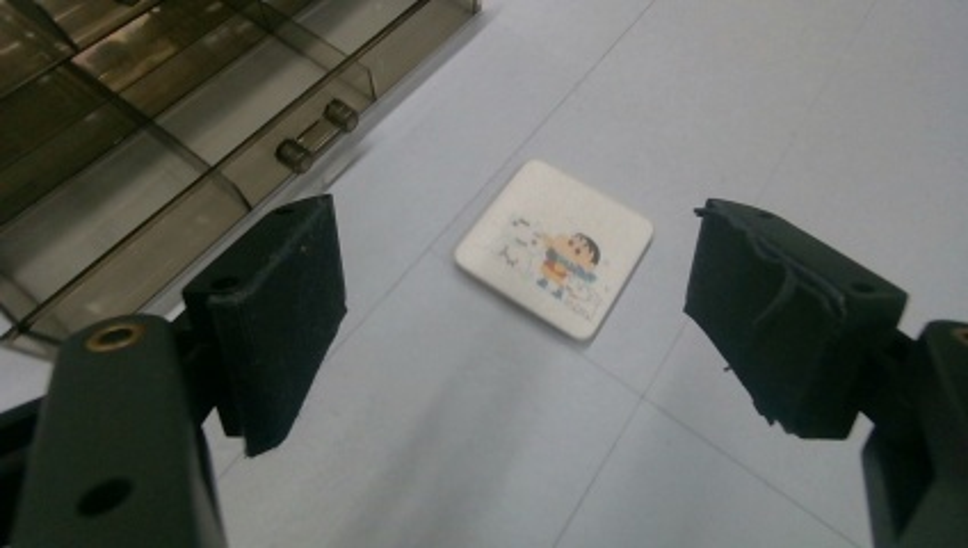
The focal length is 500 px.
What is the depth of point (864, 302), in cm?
7.0
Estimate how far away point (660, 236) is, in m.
0.192
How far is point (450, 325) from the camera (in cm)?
17.4
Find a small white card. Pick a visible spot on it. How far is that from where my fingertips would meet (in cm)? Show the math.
Where the fingertips would meet: pixel (506, 252), depth ≈ 10.8 cm
Small white card: pixel (553, 245), depth ≈ 18.3 cm
Ahead = object depth - fingertip depth = 18.3 - 10.8 = 7.5 cm
Right of the fingertips ≈ 2.1 cm
Down from the fingertips ≈ -0.6 cm
Straight-line distance = sqrt(ahead^2 + right^2 + down^2) = sqrt(7.5^2 + 2.1^2 + (-0.6)^2) = 7.8 cm
